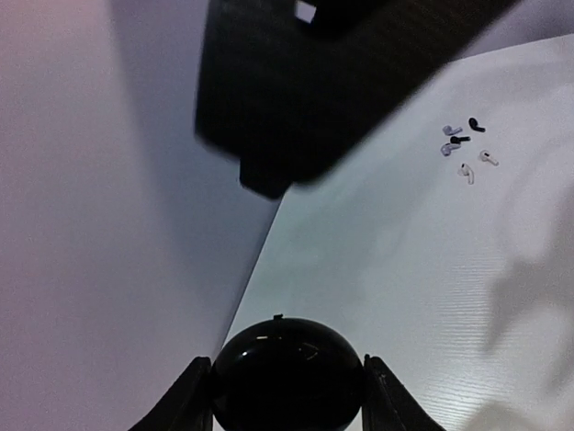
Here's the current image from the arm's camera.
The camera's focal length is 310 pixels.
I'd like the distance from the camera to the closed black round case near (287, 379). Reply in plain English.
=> Its depth is about 8.0 cm.
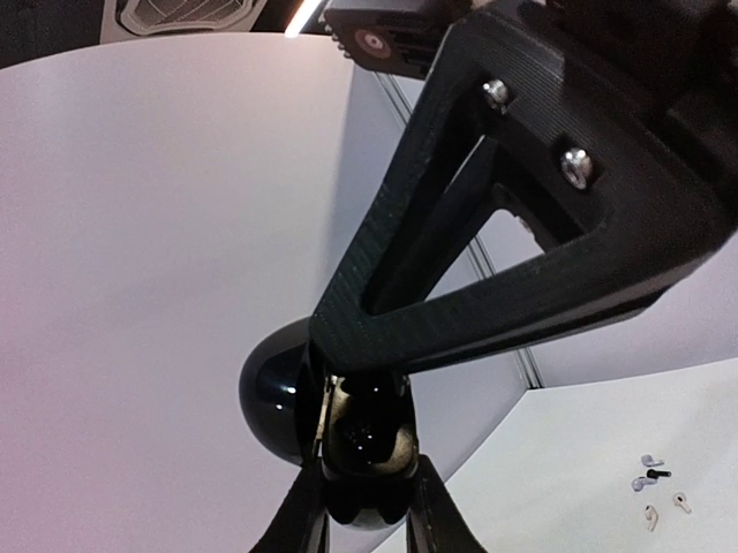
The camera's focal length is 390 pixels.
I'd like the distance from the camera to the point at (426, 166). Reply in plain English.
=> Its depth is about 7.6 cm.
